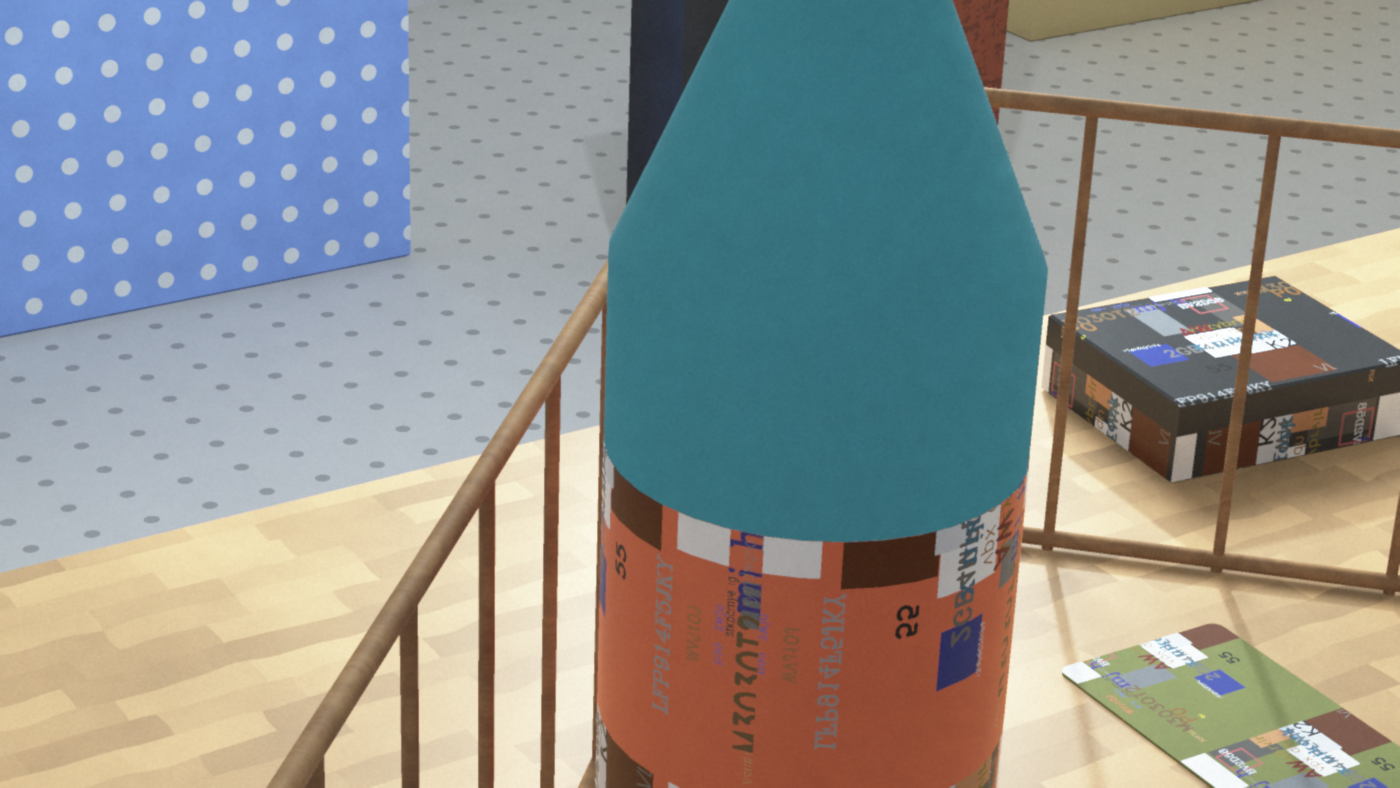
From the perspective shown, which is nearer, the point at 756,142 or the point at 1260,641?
the point at 756,142

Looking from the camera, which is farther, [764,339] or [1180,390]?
[1180,390]

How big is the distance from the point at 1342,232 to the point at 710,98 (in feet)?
9.670

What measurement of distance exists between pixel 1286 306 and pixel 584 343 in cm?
206.6

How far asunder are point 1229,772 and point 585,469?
0.738 feet

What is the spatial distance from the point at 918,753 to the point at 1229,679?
25.1 cm

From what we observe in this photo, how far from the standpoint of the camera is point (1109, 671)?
704 millimetres

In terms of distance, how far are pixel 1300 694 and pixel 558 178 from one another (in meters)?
2.697

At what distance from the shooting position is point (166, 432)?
8.779 ft

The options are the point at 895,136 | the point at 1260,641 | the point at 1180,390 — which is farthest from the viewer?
the point at 1180,390

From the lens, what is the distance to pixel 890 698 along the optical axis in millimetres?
465

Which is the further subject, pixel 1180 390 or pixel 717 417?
pixel 1180 390

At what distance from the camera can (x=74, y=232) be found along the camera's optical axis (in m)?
2.860

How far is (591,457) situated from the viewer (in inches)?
31.79

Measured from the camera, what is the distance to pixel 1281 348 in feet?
2.734

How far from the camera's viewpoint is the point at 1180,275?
314.0 cm

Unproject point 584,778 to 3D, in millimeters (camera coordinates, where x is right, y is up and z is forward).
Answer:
(-27, -91, 642)

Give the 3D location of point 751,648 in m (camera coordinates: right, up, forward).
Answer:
(0.009, -0.043, 0.459)

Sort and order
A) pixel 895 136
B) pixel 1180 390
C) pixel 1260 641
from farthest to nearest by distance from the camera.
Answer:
pixel 1180 390, pixel 1260 641, pixel 895 136

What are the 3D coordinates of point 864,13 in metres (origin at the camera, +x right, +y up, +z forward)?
(0.026, 0.061, 0.432)

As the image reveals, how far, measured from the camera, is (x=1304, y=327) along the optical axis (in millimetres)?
849

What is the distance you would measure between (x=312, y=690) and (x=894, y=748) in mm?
252

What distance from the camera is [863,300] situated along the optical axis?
433 mm
